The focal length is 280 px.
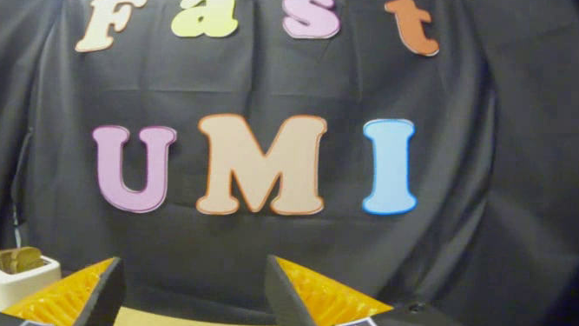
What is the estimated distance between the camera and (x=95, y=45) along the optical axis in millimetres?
842

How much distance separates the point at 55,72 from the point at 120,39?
37.7 cm

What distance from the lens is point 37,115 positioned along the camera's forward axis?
32.34 inches

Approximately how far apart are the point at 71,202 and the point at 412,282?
3.970 feet

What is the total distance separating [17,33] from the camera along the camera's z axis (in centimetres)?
69.7

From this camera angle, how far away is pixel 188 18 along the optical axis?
84.4 cm

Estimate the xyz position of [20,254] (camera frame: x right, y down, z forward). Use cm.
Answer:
(-58.4, 26.2, 39.9)

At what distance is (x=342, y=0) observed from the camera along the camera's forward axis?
86.3 cm

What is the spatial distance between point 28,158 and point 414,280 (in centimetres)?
154.6

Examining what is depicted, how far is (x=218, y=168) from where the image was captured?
0.780 metres

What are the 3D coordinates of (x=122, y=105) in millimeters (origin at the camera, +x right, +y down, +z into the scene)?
(-543, -222, 808)

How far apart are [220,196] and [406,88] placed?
68.3 centimetres

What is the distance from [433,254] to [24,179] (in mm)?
1571

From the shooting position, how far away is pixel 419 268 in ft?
2.545

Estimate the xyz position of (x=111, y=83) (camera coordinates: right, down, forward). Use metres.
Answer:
(-0.606, -0.323, 0.817)

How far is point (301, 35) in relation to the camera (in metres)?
0.843

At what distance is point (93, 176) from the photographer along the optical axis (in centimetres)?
80.2

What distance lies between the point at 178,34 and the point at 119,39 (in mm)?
257
